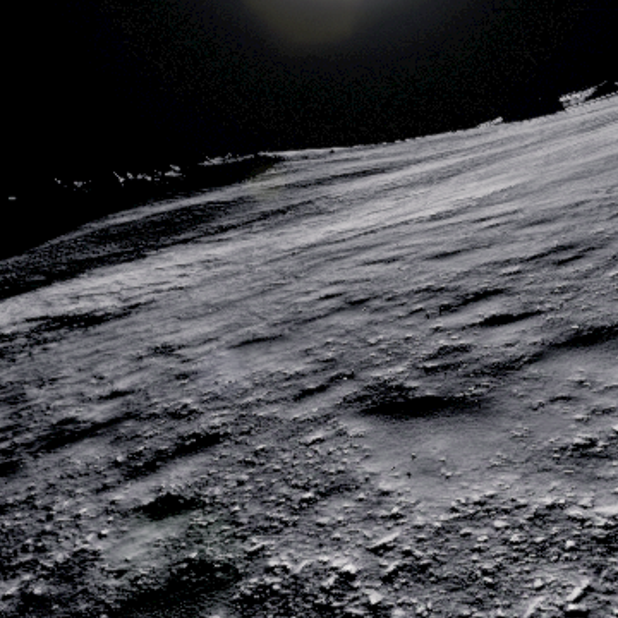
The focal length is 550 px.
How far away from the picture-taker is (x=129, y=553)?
176 inches

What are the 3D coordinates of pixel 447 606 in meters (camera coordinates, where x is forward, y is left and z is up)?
(3.11, -0.69, -1.54)

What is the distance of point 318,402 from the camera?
19.5ft

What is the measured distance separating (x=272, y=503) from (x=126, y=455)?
2.58 m

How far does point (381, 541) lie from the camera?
3.70 m

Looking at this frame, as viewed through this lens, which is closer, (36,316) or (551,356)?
(551,356)

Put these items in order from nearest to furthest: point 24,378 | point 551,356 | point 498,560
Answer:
1. point 498,560
2. point 551,356
3. point 24,378

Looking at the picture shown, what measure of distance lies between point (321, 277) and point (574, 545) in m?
9.31

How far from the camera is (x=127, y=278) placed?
2525cm

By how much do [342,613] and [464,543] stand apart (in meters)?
0.82

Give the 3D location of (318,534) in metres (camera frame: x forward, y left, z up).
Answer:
(3.95, -0.04, -1.54)

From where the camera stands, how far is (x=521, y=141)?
41.2 m

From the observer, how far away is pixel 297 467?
4842mm

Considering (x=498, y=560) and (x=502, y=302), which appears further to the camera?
(x=502, y=302)

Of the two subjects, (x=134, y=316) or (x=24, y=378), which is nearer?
(x=24, y=378)

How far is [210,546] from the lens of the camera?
4.21 meters

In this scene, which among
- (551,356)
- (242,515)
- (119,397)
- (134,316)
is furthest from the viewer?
(134,316)

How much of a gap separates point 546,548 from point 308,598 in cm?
137

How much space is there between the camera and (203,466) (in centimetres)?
544

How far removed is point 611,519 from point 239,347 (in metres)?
6.21

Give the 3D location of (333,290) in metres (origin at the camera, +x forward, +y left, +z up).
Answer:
(10.50, -0.42, 0.37)

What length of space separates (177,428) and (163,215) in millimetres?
46283

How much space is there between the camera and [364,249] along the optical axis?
1413 centimetres
